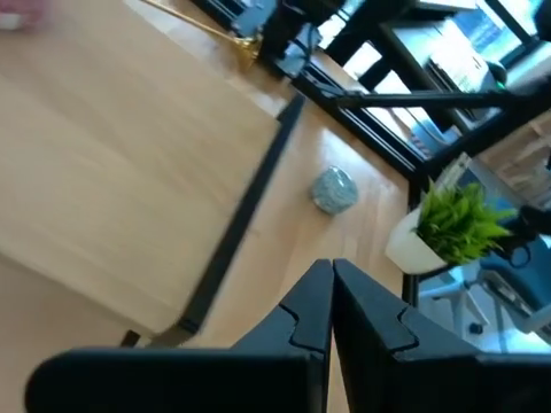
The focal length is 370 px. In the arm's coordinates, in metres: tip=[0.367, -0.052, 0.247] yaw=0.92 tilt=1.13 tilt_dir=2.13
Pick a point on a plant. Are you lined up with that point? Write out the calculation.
Plant: pixel (458, 228)
Going straight down, the gripper lands at: (183, 360)
Error right in the picture ≈ 0.333 m
Error up in the picture ≈ 0.221 m
Picture right, in the arm's axes = (cos(yaw), sin(yaw)) = (cos(0.92), sin(0.92)) = (0.606, 0.796)
Picture up, in the arm's axes = (-sin(yaw), cos(yaw)) = (-0.796, 0.606)
Move = error right × picture right + error up × picture up = 0.333 × (0.606, 0.796) + 0.221 × (-0.796, 0.606) = (0.026, 0.399) m
Target = tip + move = (0.367, -0.052) + (0.026, 0.399) = (0.393, 0.347) m
Length of the move = √(0.026² + 0.399²) = 0.400 m
Lined up (within 0.02 m)? 0.400 ≥ 0.02, so no
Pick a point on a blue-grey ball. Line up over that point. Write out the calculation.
Blue-grey ball: pixel (333, 188)
Going straight down, the gripper lands at: (183, 360)
Error right in the picture ≈ 0.196 m
Error up in the picture ≈ 0.275 m
Picture right, in the arm's axes = (cos(yaw), sin(yaw)) = (cos(0.92), sin(0.92)) = (0.606, 0.796)
Picture up, in the arm's axes = (-sin(yaw), cos(yaw)) = (-0.796, 0.606)
Move = error right × picture right + error up × picture up = 0.196 × (0.606, 0.796) + 0.275 × (-0.796, 0.606) = (-0.100, 0.323) m
Target = tip + move = (0.367, -0.052) + (-0.100, 0.323) = (0.267, 0.271) m
Length of the move = √((-0.100)² + 0.323²) = 0.338 m
Lined up before the move (within 0.02 m)? 0.338 ≥ 0.02, so no
